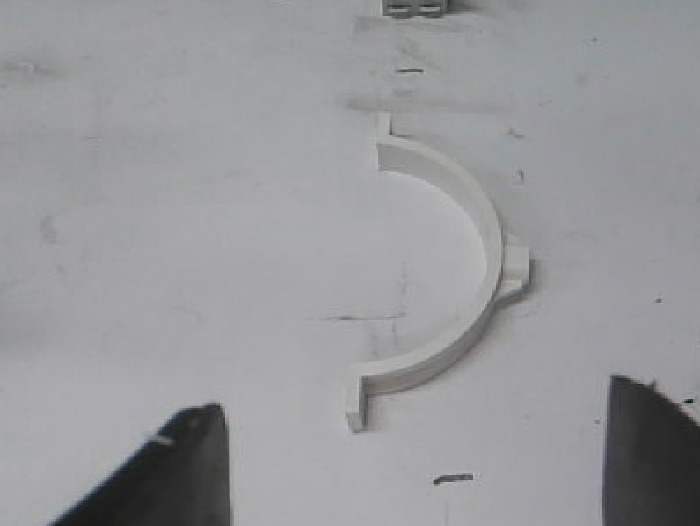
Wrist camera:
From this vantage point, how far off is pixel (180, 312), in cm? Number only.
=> 38.9
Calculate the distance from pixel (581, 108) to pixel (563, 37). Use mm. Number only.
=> 49
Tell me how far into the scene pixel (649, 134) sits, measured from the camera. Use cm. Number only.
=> 41.4
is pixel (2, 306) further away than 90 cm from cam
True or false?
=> false
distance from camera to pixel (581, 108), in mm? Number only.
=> 426
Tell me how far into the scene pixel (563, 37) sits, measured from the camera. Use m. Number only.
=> 0.451
